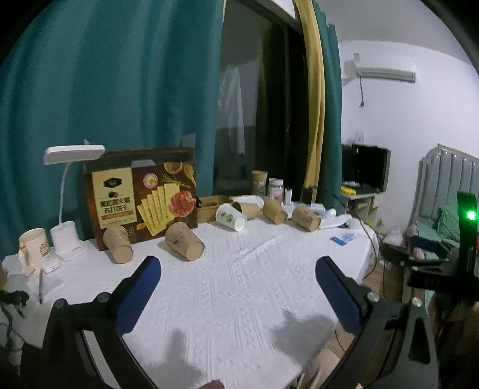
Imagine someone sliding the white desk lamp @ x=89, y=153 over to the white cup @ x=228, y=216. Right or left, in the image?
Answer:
right
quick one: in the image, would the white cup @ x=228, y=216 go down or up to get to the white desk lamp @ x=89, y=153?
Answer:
up
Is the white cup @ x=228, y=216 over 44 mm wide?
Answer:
yes
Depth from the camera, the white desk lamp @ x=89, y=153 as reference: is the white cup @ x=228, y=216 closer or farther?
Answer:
farther
